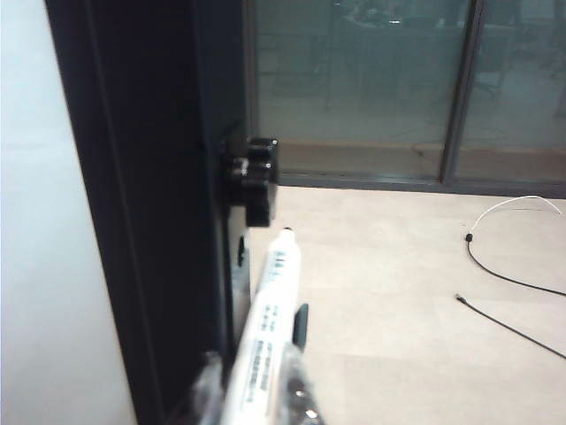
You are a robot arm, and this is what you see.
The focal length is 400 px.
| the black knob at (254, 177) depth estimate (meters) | 0.09 |
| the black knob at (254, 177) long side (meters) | 0.02 |
